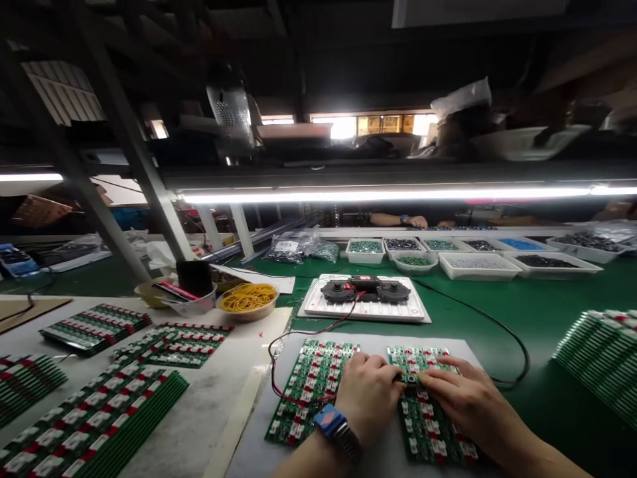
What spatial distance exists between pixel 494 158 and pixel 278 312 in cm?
65.9

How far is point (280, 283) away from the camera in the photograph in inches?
26.02

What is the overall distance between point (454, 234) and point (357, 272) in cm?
55.8

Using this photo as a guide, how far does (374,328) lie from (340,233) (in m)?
0.760

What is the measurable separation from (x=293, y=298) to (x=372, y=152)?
51.9 centimetres

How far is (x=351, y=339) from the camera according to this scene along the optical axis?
1.323ft

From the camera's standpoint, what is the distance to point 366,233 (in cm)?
110.4

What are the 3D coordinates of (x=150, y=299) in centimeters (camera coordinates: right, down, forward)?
(-42.5, 20.6, 56.3)

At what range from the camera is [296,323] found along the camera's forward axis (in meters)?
0.479

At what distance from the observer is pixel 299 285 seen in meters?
0.653

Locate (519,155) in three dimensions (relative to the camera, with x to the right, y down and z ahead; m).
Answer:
(0.375, -0.208, 0.366)

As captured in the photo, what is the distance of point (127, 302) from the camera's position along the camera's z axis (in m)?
0.634

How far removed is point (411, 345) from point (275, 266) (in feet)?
1.858

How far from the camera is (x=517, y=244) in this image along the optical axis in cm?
78.8

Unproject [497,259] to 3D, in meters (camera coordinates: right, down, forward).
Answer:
(0.590, 0.091, 0.638)

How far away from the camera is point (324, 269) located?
76.2cm

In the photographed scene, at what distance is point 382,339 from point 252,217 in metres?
1.371

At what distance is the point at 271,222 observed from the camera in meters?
1.507
